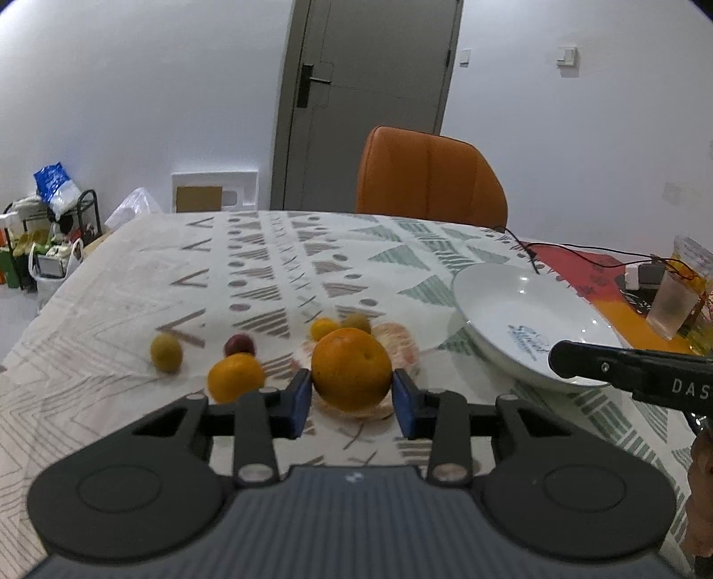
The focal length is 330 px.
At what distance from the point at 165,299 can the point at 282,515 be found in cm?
28.7

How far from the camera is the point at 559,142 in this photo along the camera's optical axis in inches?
36.26

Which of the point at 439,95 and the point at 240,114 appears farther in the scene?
the point at 439,95

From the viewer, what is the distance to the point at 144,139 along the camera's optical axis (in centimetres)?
128.0

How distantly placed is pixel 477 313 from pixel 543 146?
1070mm

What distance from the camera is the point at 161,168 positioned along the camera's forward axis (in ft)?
4.55

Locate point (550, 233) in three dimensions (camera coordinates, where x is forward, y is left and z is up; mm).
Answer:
(1036, -714, 233)

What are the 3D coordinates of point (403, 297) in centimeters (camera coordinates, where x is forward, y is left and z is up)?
(34.6, -5.2, 0.0)

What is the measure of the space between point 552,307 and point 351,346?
326mm

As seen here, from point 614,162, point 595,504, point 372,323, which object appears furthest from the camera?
point 614,162

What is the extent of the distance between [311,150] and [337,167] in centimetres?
16.6

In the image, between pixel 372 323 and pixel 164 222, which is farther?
pixel 164 222

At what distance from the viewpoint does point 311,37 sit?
1.24 m

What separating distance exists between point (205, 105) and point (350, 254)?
56.52 inches

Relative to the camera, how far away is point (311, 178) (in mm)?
1649

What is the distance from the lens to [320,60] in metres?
1.32

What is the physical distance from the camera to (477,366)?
27.1 cm

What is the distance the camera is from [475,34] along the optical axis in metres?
1.21

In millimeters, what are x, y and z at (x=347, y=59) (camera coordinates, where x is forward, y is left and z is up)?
(1344, 33, 1188)

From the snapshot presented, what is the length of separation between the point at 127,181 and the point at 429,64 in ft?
5.65

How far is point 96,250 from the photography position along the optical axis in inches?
13.45

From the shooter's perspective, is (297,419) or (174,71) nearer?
(297,419)

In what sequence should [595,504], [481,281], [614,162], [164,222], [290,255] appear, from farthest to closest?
[614,162] → [164,222] → [290,255] → [481,281] → [595,504]
